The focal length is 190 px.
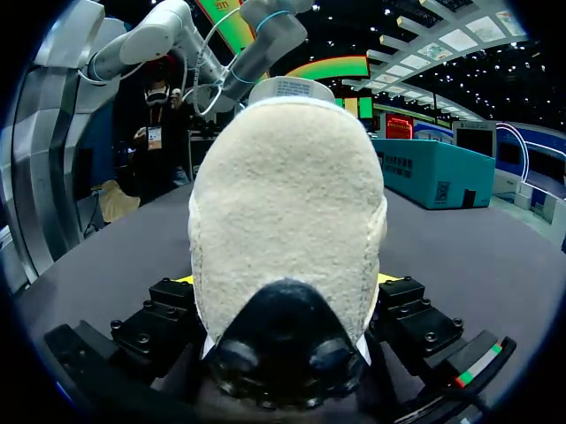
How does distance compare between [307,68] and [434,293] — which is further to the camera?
[307,68]

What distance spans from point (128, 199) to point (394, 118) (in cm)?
870.5

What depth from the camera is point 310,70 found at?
6312mm

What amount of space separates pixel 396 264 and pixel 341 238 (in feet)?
0.50

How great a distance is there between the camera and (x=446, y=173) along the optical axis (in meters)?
0.28

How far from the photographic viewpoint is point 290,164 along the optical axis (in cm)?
5.4

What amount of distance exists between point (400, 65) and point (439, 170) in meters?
8.70

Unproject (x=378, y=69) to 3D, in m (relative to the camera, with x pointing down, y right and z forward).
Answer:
(-5.716, 3.930, 5.770)

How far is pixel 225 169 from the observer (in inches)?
2.19

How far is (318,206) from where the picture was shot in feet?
0.18

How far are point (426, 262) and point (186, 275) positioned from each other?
0.805 feet

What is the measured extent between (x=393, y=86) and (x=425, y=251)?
9.35m

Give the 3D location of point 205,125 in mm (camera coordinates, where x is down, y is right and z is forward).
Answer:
(-962, -1010, 2041)

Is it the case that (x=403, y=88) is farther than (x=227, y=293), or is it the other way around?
(x=403, y=88)

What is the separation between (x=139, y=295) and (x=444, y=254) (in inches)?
12.69

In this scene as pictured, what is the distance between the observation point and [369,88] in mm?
6615

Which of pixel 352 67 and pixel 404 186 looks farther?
pixel 352 67

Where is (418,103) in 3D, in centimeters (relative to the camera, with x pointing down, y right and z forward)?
(-462.1, 613.0, 619.6)

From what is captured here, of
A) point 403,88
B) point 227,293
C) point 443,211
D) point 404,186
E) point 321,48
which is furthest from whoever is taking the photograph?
point 403,88

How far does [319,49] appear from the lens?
5.48 metres

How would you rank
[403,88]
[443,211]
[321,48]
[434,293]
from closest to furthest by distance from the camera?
[434,293] < [443,211] < [321,48] < [403,88]

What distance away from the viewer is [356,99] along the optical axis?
268.41 inches

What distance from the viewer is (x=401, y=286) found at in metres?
0.07
